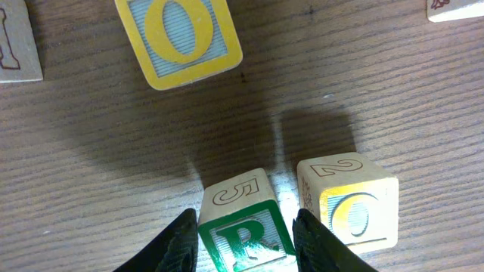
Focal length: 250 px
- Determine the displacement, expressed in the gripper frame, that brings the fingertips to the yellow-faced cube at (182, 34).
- left by 0.7 inches, then up by 2.7 inches, then forward by 0.2 inches
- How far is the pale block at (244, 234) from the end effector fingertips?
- 0.3 inches
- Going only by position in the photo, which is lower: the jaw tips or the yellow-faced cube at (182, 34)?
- the jaw tips
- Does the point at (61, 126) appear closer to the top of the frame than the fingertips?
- yes
